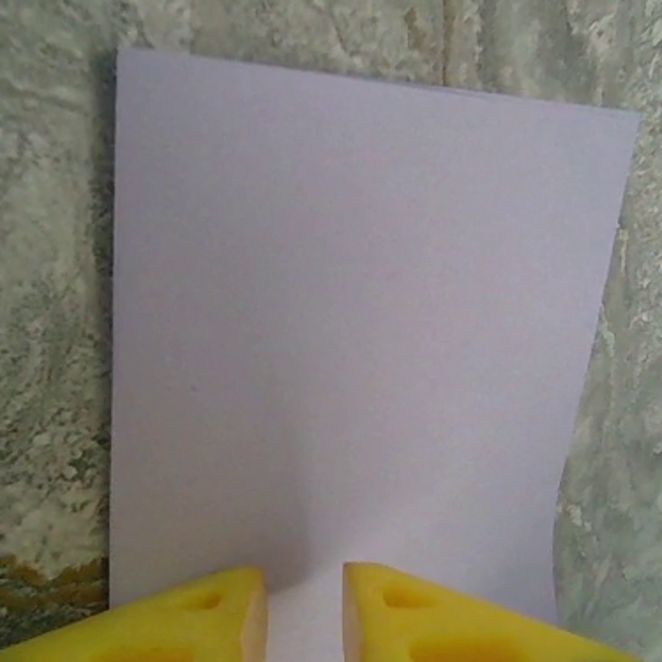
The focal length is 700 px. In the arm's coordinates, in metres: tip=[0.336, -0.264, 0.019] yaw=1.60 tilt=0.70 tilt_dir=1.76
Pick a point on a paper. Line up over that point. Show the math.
Paper: at (362, 265)
Going straight down, the gripper lands at: (284, 592)
Error right in the image ≈ 0.012 m
Error up in the image ≈ 0.045 m
Image right, in the arm's axes = (cos(yaw), sin(yaw)) = (cos(1.60), sin(1.60)) = (-0.029, 1.000)
Image up, in the arm's axes = (-sin(yaw), cos(yaw)) = (-1.000, -0.029)
Move = error right × image right + error up × image up = 0.012 × (-0.029, 1.000) + 0.045 × (-1.000, -0.029) = (-0.045, 0.011) m
Goal = tip + move = (0.336, -0.264) + (-0.045, 0.011) = (0.291, -0.253) m
Length of the move = √((-0.045)² + 0.011²) = 0.046 m
Lined up before the move (within 0.02 m)? 0.046 ≥ 0.02, so no
